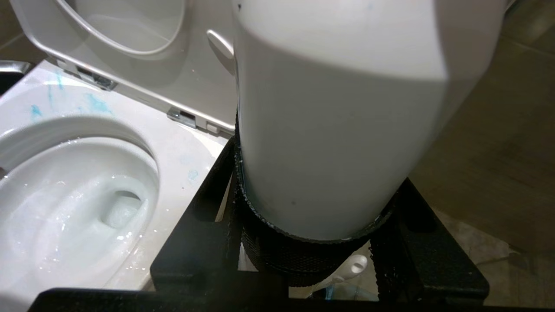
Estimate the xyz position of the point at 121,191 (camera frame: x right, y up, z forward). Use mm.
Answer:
(-339, -78, 595)

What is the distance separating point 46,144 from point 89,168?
0.272 feet

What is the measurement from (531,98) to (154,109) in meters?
0.70

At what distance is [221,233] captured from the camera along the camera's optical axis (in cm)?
7.5

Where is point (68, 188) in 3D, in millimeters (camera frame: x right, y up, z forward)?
(-405, -63, 531)

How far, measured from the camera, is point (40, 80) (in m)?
0.48

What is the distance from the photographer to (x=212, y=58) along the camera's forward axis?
1.191ft

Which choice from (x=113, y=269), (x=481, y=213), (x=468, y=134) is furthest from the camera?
(x=481, y=213)

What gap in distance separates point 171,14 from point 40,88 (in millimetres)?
303

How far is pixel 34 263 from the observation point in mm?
473

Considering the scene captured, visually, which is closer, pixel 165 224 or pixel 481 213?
pixel 165 224

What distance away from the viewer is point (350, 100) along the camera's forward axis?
4.8cm

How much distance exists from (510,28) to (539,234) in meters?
0.68

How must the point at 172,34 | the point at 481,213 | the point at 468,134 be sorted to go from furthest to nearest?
the point at 481,213 > the point at 468,134 > the point at 172,34

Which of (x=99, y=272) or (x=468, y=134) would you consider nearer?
(x=99, y=272)

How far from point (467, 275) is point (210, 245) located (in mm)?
63

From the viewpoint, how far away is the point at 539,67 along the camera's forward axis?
19.22 inches

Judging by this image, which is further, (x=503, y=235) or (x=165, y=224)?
(x=503, y=235)

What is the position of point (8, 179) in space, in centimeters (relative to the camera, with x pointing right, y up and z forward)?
(-45.1, -4.1, 46.1)

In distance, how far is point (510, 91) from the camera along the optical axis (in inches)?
21.17

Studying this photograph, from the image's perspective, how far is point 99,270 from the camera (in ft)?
1.60

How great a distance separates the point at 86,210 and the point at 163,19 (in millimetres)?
410

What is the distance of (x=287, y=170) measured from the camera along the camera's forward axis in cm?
6.5
